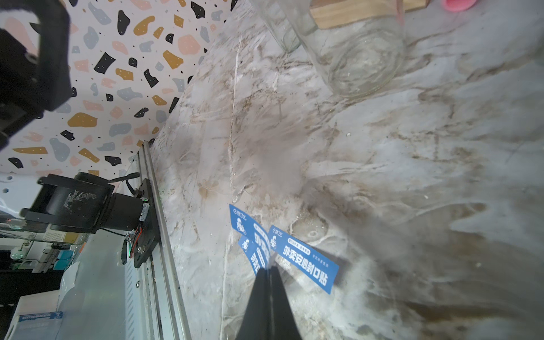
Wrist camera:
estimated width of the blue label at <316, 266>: 21 mm
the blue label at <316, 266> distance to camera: 149 mm
